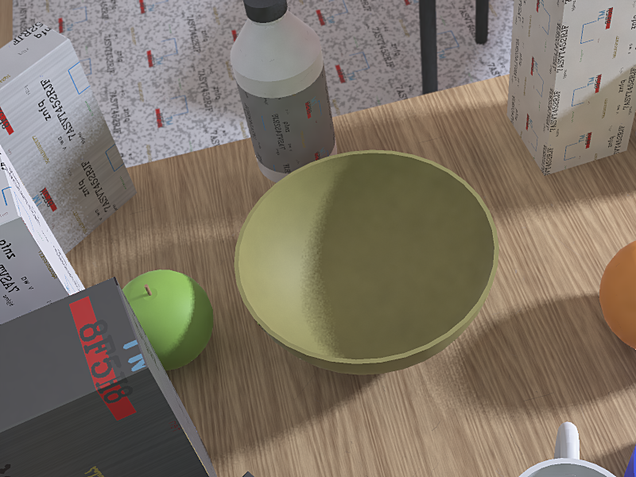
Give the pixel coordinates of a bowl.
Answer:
[366,261]

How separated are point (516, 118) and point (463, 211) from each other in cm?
13.8

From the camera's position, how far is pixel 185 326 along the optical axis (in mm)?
596

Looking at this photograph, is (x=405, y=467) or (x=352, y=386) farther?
(x=352, y=386)

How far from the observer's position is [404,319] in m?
0.63

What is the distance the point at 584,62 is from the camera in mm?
617

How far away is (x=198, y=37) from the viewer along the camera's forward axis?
6.779 feet

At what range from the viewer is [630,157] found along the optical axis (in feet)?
2.31

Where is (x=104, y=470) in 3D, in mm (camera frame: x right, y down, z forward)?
(-108, 118, 451)

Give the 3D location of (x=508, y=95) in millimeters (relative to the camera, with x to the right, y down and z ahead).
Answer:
(156, -117, 729)

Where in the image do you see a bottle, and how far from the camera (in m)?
[282,89], 0.646 m

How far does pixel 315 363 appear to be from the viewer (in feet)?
1.84

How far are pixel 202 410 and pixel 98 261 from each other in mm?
166

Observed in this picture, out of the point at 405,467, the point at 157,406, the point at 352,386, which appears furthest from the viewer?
the point at 352,386

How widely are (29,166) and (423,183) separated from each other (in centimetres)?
28.6

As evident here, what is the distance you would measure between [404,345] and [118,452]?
0.782 feet

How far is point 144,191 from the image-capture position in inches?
29.40

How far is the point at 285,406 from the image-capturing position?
60.8 cm

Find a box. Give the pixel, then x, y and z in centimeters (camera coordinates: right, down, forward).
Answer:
(59, 136), at (-18.9, -7.5, 65.0)

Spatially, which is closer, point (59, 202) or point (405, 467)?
point (405, 467)
